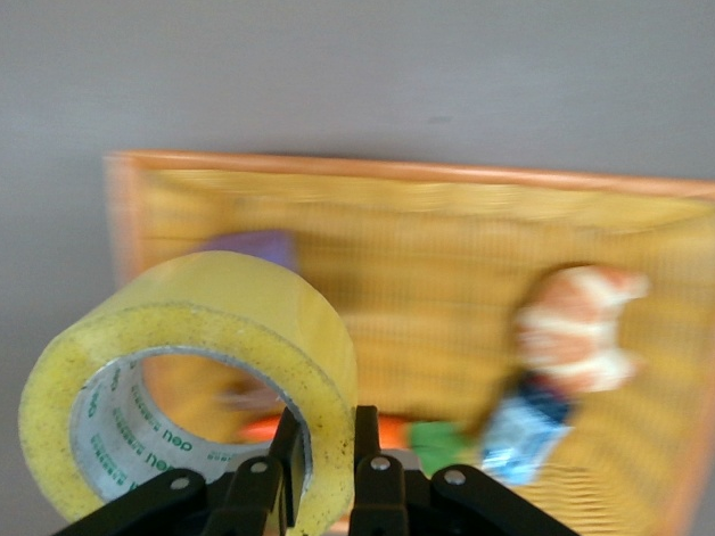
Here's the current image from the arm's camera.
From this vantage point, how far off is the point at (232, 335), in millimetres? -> 127 mm.
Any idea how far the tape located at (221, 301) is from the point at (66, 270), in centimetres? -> It comes to 33.2 cm.
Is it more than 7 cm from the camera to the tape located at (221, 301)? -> yes
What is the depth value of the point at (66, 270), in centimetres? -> About 38.3 cm.
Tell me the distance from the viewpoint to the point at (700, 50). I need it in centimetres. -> Estimated at 28.7 cm.
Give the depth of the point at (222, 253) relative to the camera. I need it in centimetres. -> Somewhere near 16.6 cm.
